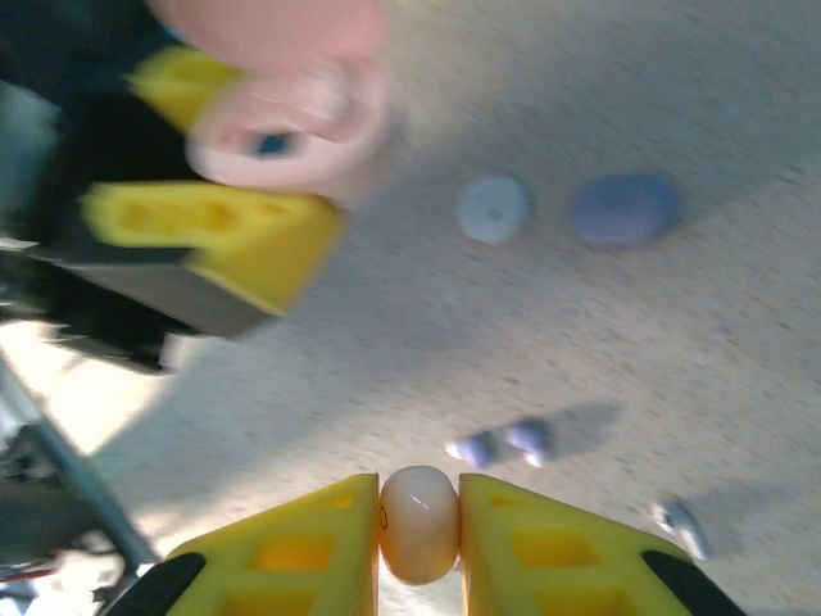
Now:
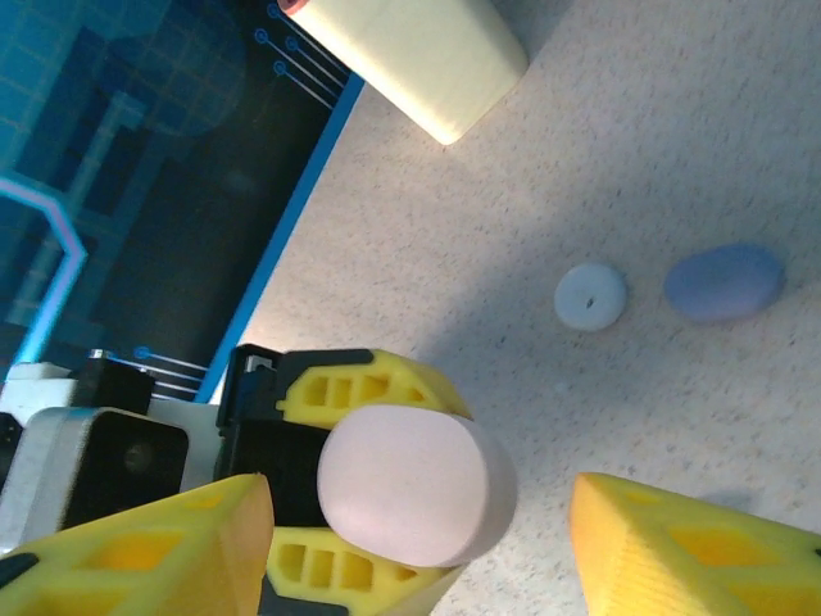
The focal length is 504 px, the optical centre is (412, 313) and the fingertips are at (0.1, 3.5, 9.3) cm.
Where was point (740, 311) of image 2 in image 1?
[632, 239]
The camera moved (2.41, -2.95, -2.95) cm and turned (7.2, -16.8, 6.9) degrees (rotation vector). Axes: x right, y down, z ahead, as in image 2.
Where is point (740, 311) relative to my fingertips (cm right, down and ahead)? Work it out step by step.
In image 1: (632, 239)
Lens distortion: small
With the camera's turn undone = (632, 239) rotated by (-7.2, 16.8, -6.9) degrees = (825, 255)
Shift in x = 825 - 740 = 85 px
Pixels from centre = 825 - 412 = 413 px
Depth = (focal length · move right - pixels from centre · move ahead) / shift = (504 · 2.41 - 413 · (-2.95)) / 85 = (1214.64 - (-1218.35)) / 85 = 2432.99 / 85 = 28.6 cm
Right of the camera ≈ 18.9 cm
Down from the camera ≈ -0.1 cm
From the fingertips = (right, down, depth) - fingertips = (18.9, -0.1, 28.6) - (0.1, 3.5, 9.3) = (18.8, -3.6, 19.3) cm
Between the fingers? no
